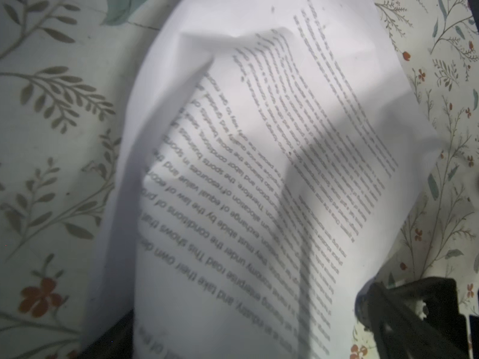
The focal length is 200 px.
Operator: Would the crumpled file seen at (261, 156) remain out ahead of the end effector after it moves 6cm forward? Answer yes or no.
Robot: no
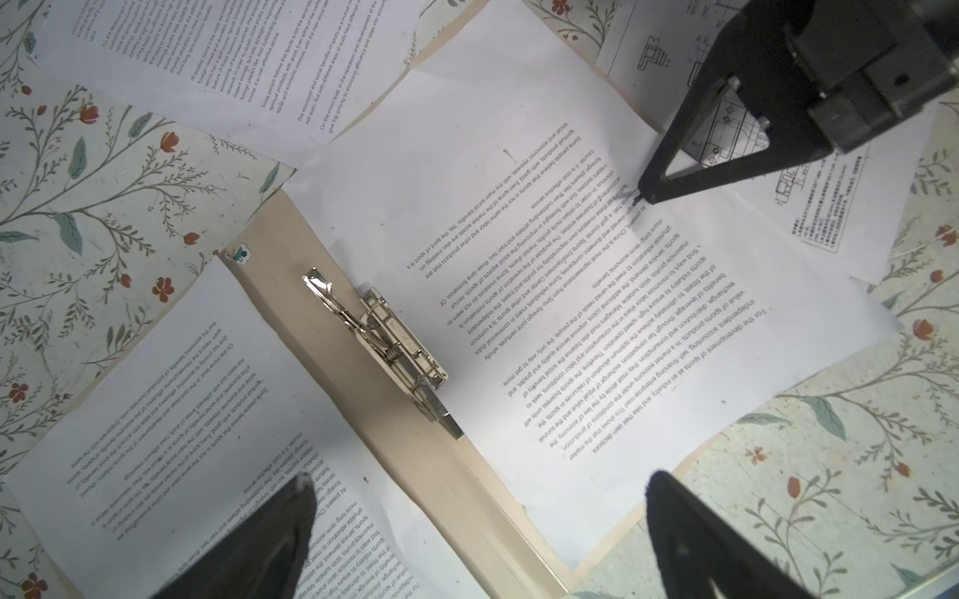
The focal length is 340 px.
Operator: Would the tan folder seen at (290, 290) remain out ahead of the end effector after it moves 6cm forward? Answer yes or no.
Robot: yes
